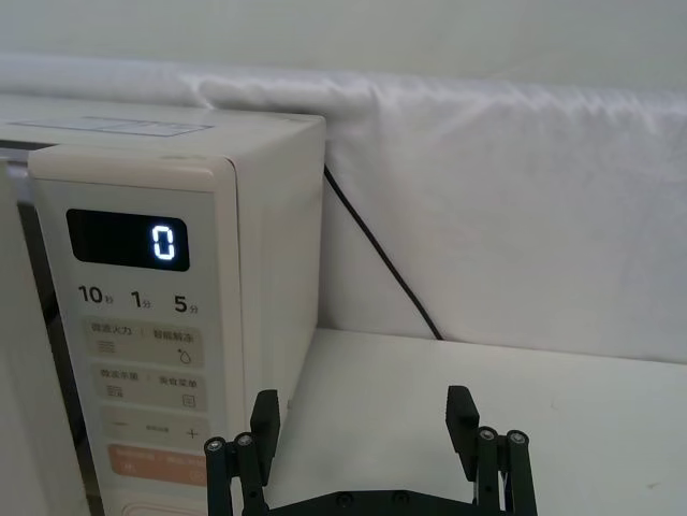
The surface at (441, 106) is 0.274 meters above the table.
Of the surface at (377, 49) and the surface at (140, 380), the surface at (377, 49) is higher.
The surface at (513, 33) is 0.356 meters above the table.
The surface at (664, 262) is 0.132 meters above the table.
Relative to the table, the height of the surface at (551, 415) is 0.000 meters.
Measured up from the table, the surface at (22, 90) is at 0.267 meters.
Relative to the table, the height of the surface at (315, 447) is 0.000 meters.
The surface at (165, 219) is 0.232 meters above the table.
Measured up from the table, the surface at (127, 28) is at 0.343 meters.
